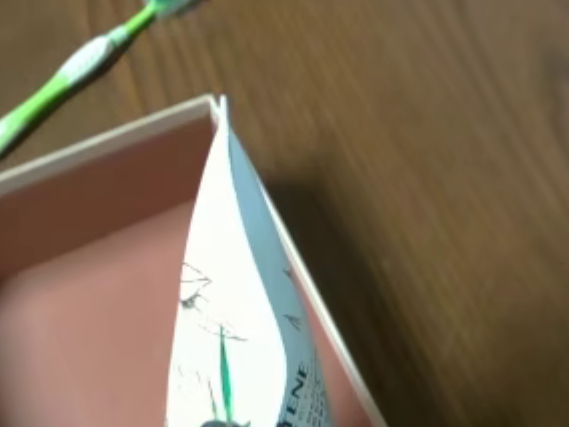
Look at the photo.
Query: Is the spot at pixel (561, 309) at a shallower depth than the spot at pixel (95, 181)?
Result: Nope
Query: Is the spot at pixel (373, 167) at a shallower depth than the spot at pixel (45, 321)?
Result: Nope
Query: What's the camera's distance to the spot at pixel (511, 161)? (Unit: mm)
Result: Measured from the camera, the spot at pixel (511, 161) is 378 mm away.
